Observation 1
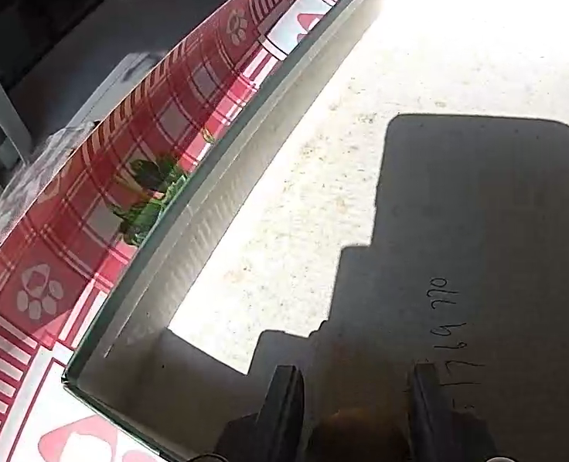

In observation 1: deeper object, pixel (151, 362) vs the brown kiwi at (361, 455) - Pixel (151, 362)
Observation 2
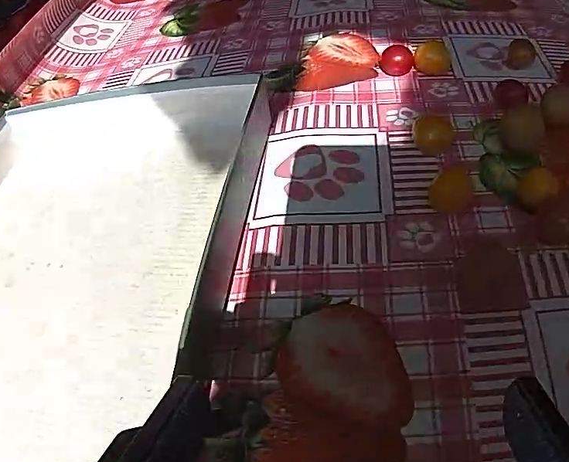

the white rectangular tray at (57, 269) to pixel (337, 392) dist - 16.3 cm
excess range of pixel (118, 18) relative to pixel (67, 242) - 22.7 cm
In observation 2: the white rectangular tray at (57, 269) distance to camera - 23.8 cm
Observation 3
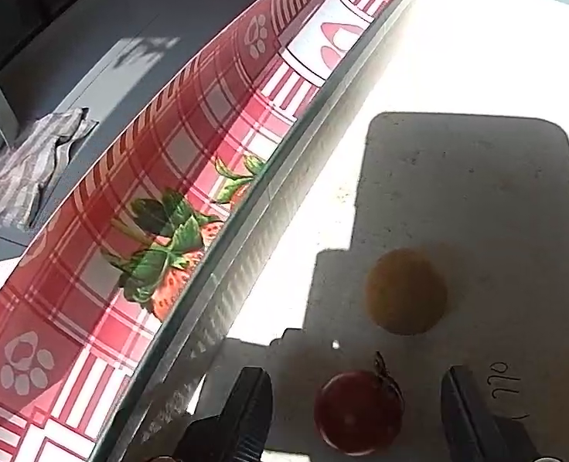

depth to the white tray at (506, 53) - 22.0 cm
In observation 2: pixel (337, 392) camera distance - 17.3 cm
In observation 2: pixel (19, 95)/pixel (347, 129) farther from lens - Pixel (19, 95)
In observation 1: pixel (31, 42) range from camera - 150.5 cm
